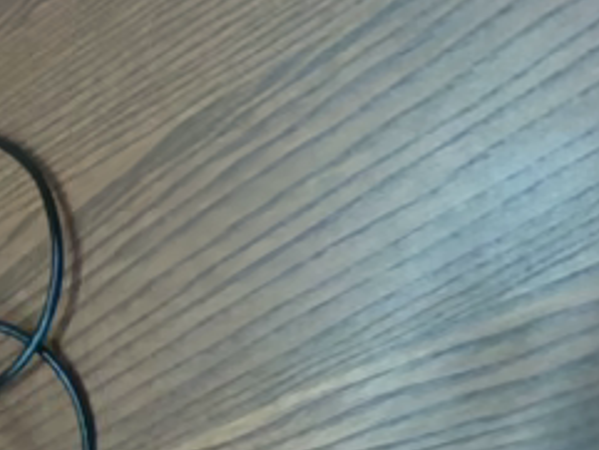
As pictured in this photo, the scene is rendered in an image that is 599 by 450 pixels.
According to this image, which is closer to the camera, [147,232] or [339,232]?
[339,232]

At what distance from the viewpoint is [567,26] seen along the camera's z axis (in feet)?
0.939

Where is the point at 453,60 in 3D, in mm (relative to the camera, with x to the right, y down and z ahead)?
(57, -60, 299)

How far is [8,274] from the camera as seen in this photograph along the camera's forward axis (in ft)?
1.188

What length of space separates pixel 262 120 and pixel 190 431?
13.0 cm

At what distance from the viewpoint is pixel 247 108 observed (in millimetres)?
326

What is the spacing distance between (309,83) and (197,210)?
0.068m

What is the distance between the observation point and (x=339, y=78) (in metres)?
0.314

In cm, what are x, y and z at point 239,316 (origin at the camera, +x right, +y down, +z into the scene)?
(-2.4, 3.7, 32.4)

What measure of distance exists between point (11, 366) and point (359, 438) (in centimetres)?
15.9

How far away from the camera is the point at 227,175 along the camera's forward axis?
12.91 inches

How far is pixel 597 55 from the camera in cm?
28.2

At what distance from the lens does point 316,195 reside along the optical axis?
0.315 meters

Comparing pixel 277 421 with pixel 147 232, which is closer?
pixel 277 421

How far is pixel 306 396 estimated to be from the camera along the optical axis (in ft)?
1.024

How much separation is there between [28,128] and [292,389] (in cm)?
16.6

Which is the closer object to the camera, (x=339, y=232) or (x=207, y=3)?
(x=339, y=232)

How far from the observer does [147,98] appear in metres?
0.342

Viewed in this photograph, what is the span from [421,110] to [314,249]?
67 millimetres

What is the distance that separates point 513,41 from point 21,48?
0.705 feet

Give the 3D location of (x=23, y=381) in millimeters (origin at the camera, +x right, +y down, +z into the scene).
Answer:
(-123, 70, 358)
